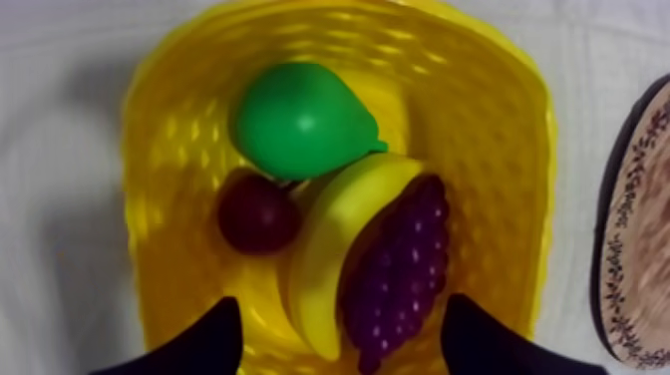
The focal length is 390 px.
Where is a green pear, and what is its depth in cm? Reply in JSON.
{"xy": [298, 120], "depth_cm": 19.5}
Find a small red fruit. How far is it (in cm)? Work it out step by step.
Position in the image: (257, 213)
Edges: (232, 185), (281, 249)
Size in pixels = √((281 − 232)² + (249 − 185)²) = 81 px
Actual size ≈ 4.8 cm
Distance from the camera = focal length × actual size ÷ size in pixels = 390 × 4.8 ÷ 81 = 23.1 cm
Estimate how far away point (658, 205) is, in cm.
27.1
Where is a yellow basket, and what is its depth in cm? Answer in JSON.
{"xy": [504, 94], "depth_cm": 16.9}
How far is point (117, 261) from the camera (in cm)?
25.9
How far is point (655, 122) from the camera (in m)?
0.252
